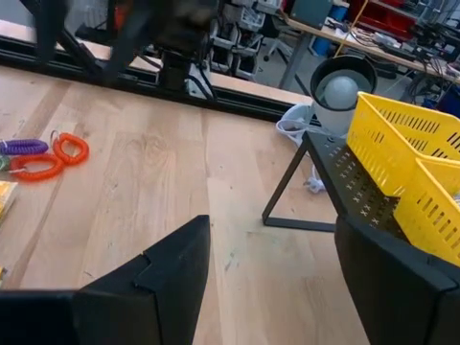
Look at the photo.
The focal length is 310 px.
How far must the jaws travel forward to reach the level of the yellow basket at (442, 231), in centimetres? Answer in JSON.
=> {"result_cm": 9.5}
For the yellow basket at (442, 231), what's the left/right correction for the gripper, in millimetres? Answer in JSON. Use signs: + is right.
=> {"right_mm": 133}
